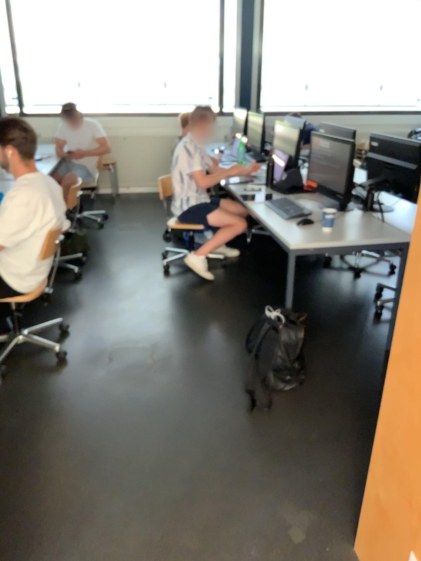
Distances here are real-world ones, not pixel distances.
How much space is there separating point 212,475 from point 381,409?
0.86 meters

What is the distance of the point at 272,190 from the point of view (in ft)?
12.7

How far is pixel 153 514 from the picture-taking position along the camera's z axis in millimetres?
1801

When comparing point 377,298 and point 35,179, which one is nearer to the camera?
point 35,179

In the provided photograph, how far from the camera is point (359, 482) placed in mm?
1966

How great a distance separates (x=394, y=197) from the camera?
10.1 feet

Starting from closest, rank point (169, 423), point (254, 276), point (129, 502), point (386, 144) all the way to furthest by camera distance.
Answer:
1. point (129, 502)
2. point (169, 423)
3. point (386, 144)
4. point (254, 276)

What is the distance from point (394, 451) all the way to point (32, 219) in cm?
194

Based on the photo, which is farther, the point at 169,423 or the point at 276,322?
the point at 276,322

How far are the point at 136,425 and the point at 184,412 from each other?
0.81 ft

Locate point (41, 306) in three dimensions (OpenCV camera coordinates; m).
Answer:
(-1.15, 0.22, 3.23)

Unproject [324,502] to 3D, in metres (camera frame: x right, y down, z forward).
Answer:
(0.45, 0.90, 1.87)

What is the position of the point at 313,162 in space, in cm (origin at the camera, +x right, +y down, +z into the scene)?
(73, -79, 334)

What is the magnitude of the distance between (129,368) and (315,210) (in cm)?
162

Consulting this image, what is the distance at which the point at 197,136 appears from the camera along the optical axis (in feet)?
12.8

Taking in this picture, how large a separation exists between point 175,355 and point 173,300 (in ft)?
2.51

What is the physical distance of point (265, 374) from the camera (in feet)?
8.14

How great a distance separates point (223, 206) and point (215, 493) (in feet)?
8.54

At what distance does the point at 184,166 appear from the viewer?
3850 mm

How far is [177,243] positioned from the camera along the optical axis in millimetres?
4145

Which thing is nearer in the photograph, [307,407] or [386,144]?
[307,407]

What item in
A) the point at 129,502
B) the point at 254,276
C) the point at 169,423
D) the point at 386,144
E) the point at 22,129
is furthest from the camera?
the point at 254,276

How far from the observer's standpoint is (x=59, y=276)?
3496mm
